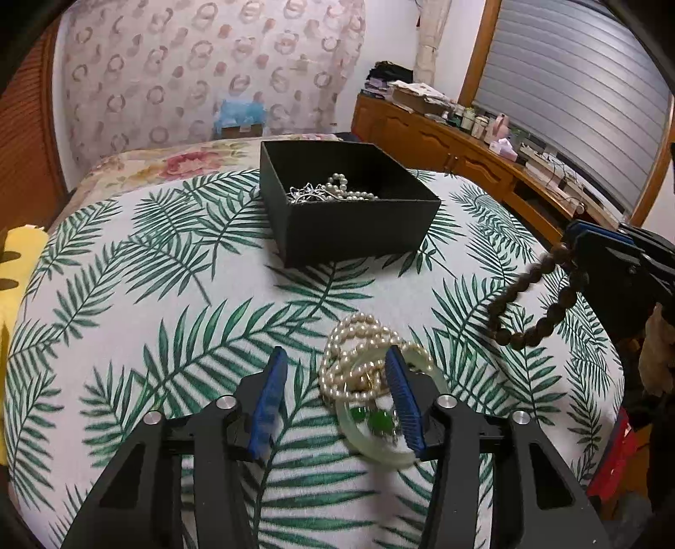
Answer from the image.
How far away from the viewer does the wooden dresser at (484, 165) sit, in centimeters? 110.9 centimeters.
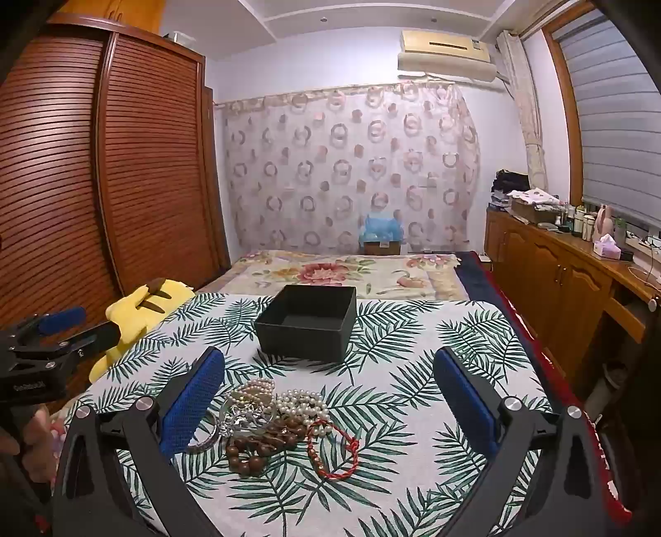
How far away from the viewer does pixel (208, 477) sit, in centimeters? 17.8 centimeters.
